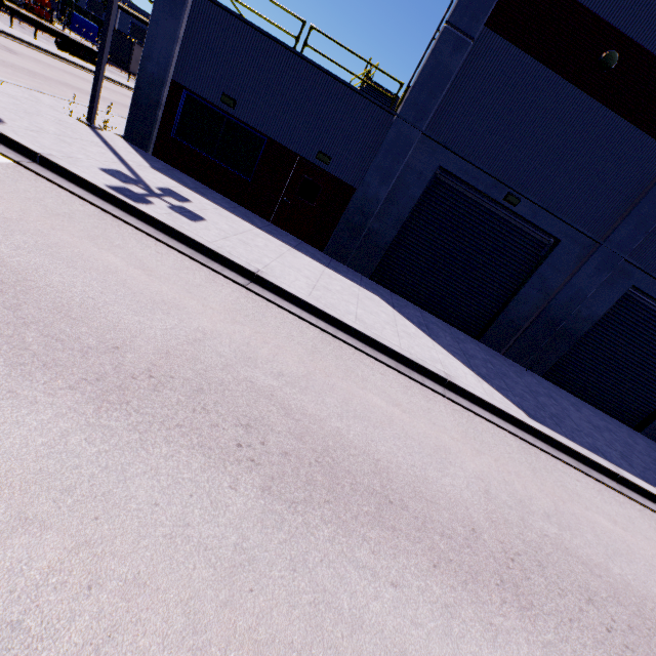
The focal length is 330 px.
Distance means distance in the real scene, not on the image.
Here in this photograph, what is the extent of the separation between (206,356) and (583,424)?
1151 cm

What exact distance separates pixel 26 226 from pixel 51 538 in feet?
15.9

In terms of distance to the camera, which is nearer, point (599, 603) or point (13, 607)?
point (13, 607)

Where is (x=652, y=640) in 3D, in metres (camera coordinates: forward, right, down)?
(4.22, 4.18, 4.02)

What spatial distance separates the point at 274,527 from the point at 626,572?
6.03 meters

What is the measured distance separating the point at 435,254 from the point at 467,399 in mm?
6313

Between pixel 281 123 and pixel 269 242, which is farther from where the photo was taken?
pixel 281 123

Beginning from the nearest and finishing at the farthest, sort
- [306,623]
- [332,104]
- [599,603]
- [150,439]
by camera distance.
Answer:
[306,623]
[150,439]
[599,603]
[332,104]

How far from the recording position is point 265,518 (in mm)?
3041

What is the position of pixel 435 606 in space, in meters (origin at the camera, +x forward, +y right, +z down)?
(3.14, 1.03, 2.67)

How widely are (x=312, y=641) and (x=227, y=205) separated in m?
11.1

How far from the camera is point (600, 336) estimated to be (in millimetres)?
12633

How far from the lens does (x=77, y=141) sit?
865 cm

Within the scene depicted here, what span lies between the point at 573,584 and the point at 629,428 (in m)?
12.5

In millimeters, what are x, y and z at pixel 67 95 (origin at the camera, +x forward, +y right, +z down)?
(14125, -11234, -9998)

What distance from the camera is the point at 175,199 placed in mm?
8742

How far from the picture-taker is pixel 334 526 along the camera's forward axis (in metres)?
3.32

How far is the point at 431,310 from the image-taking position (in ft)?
42.7

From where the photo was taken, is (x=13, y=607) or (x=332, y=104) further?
(x=332, y=104)

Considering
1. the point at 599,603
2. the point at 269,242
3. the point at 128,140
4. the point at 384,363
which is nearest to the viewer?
the point at 599,603

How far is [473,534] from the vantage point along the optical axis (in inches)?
165

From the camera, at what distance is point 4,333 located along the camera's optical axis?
3.29 meters

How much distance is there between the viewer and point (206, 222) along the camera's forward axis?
838cm
